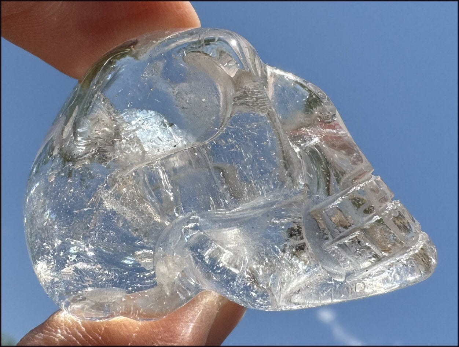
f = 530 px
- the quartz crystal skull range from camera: 60 millimetres.
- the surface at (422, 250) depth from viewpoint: 60 millimetres.
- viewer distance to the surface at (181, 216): 60 millimetres.
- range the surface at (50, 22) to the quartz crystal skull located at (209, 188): 32 millimetres.
